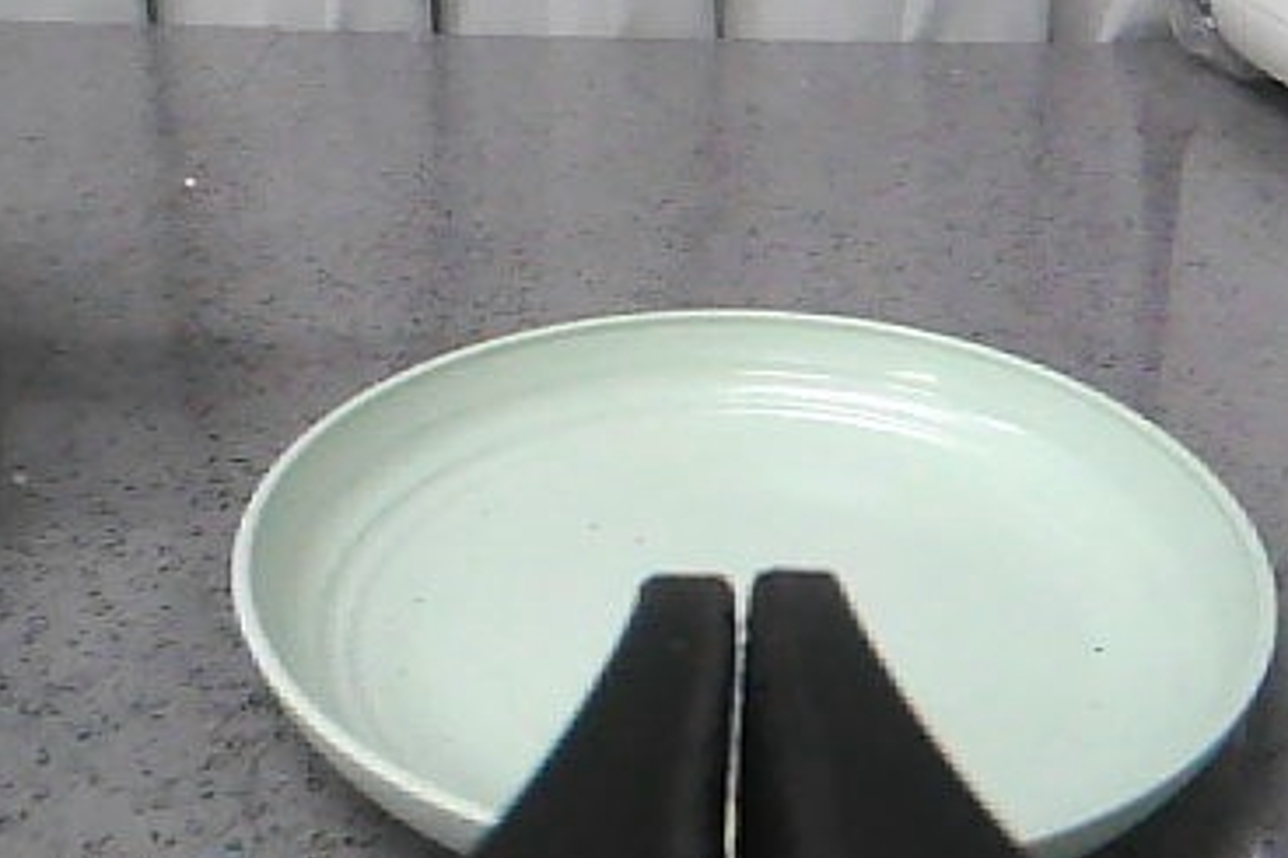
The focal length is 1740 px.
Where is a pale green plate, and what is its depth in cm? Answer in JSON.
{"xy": [1062, 583], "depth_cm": 36.5}
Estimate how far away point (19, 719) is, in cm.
32.7
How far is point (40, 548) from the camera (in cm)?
38.1
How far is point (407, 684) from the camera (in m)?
0.327
